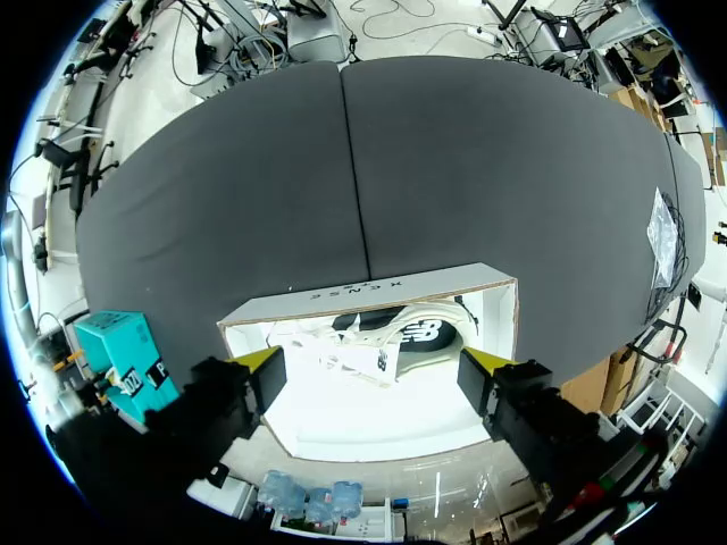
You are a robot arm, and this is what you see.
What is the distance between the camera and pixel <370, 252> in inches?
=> 13.4
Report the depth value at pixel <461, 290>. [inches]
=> 9.7
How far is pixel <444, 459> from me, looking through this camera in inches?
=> 13.0
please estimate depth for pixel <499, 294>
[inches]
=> 11.0
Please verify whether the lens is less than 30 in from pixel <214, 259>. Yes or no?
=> Yes
